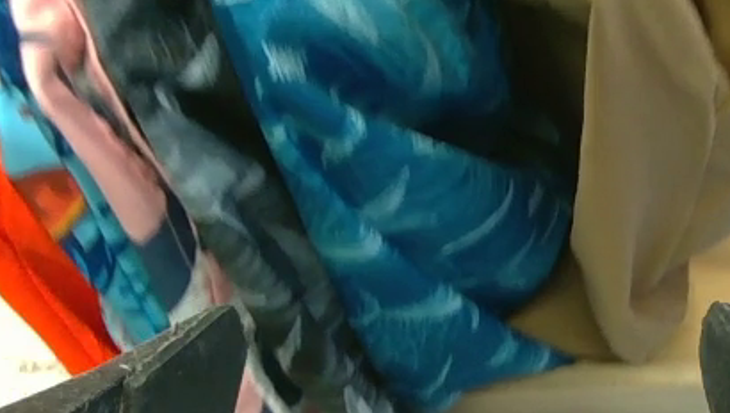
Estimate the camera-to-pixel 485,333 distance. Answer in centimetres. 36.9 cm.
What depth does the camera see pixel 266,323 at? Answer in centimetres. 30.2 cm.
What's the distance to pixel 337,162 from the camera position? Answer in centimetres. 26.0 cm.
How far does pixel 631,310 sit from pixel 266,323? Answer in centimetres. 15.3 cm.
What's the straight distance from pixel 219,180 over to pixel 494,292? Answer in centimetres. 15.9 cm.
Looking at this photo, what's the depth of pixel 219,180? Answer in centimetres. 26.6 cm.
